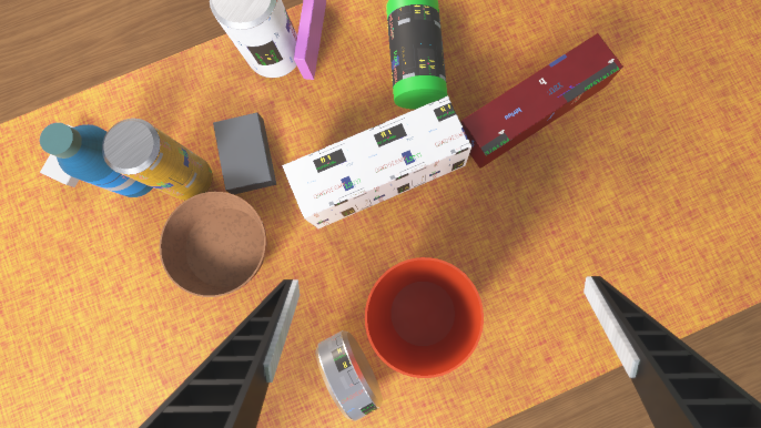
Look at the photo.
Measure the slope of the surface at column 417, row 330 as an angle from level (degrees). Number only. 0
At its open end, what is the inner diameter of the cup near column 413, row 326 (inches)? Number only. 4
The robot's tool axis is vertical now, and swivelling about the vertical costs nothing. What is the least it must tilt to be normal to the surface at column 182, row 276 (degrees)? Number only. 75
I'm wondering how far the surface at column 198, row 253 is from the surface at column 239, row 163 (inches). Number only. 4
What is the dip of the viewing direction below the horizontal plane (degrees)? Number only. 80
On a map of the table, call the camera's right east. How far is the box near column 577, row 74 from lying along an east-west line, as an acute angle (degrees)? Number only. 33
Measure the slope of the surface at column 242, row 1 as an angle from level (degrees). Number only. 0
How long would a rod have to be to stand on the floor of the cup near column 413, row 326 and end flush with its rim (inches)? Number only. 6
